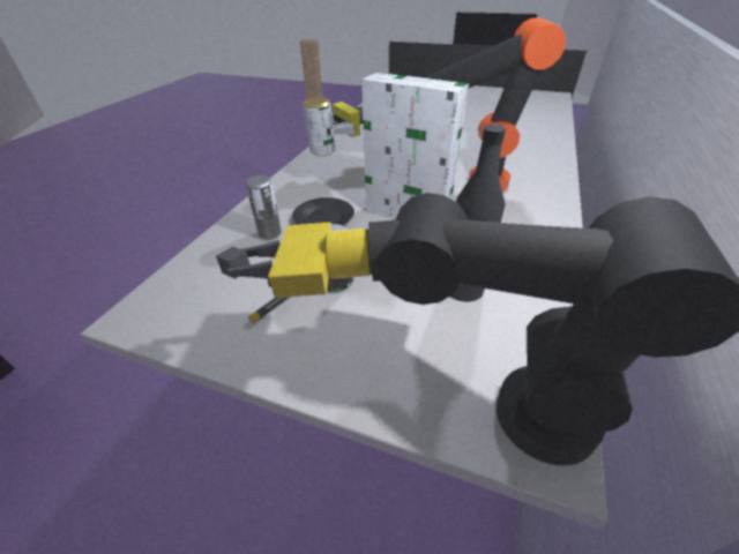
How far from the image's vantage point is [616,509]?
58.8 centimetres

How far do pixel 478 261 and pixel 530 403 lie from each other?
0.171m

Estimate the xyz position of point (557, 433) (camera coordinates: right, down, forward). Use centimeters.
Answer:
(23.1, 19.3, 46.9)

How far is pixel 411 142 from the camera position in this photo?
767 mm

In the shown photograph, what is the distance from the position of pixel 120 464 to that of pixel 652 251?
171.4cm

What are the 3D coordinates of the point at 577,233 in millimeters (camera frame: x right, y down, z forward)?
(198, -41, 361)

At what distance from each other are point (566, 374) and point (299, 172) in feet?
3.013

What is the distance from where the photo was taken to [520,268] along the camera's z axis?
0.379 m

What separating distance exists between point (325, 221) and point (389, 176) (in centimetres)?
18.5

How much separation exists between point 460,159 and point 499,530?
1168 mm

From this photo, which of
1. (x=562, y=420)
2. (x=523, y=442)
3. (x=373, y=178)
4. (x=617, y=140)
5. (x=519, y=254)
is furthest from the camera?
(x=617, y=140)

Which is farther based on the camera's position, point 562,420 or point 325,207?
point 325,207

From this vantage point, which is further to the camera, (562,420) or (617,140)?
(617,140)

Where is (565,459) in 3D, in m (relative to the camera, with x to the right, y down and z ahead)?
(0.236, 0.221, 0.459)

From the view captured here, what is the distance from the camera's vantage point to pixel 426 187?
2.659 feet

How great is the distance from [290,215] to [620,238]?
737 millimetres

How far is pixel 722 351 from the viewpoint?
1.408ft

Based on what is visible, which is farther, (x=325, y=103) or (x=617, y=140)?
(x=617, y=140)

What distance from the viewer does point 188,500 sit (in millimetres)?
1287

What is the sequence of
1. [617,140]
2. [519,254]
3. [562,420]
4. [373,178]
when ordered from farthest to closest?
[617,140], [373,178], [562,420], [519,254]

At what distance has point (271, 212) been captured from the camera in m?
0.813

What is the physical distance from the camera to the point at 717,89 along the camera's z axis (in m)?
0.573

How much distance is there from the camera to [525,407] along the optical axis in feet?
1.606
